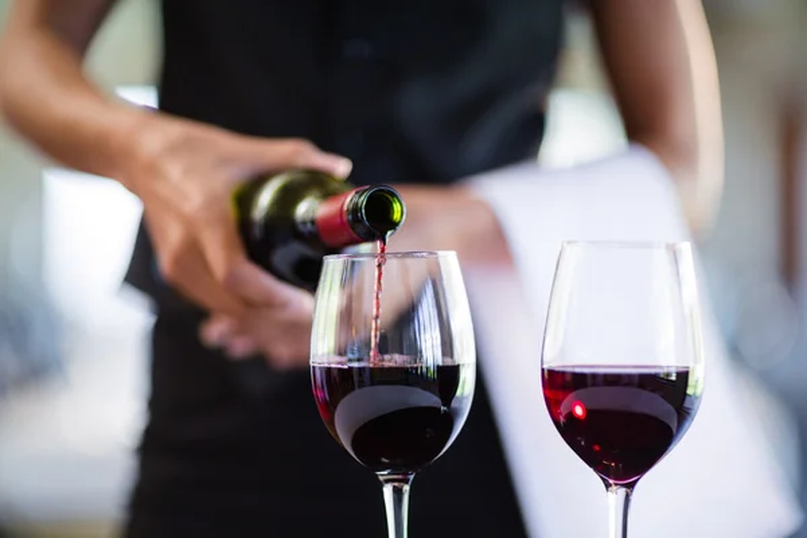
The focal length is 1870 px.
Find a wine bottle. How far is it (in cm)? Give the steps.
Location: (311, 221)
Edge pixels: (240, 229), (405, 207)
Span in pixels = √((405 − 240)² + (229 − 207)²) = 166 px
Real span ≈ 9.5 cm
Depth = focal length × real span ÷ span in pixels = 1870 × 9.5 ÷ 166 = 107.0 cm
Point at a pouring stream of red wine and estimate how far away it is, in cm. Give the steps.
Location: (377, 300)
Edge pixels: (373, 362), (382, 236)
Span in pixels = √((382 − 373)² + (362 − 236)²) = 126 px
Real span ≈ 6.2 cm
Depth = focal length × real span ÷ span in pixels = 1870 × 6.2 ÷ 126 = 92.0 cm
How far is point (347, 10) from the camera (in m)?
1.254
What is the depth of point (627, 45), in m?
1.331
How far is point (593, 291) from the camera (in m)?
0.905
